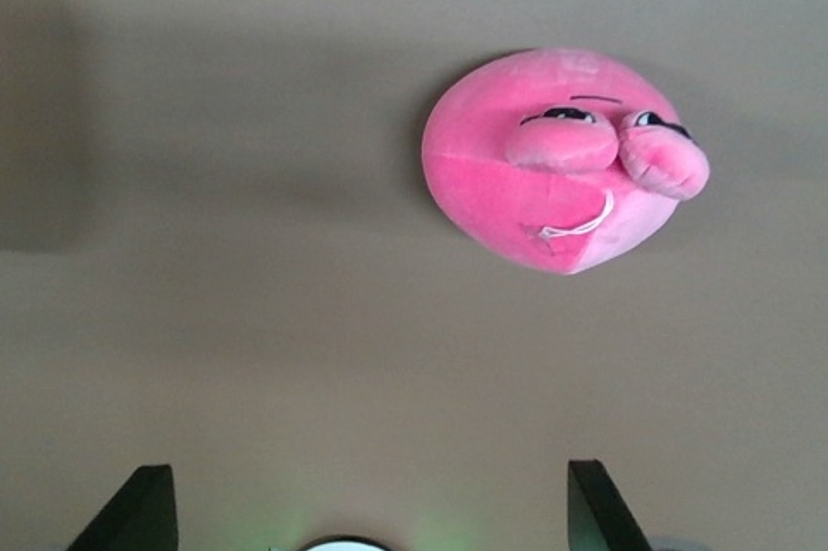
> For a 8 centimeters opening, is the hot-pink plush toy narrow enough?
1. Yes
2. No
2. No
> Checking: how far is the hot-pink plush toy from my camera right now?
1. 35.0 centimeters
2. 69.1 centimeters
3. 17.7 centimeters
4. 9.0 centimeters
1. 35.0 centimeters
